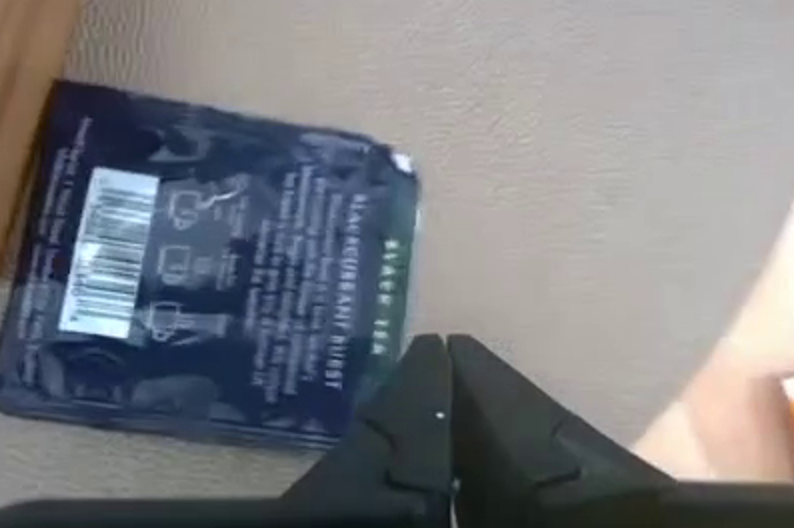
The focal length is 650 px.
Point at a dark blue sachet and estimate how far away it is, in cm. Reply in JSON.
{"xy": [209, 291], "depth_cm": 11.9}
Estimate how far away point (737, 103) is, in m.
0.167
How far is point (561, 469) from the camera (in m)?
0.063
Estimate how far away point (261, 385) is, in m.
0.119
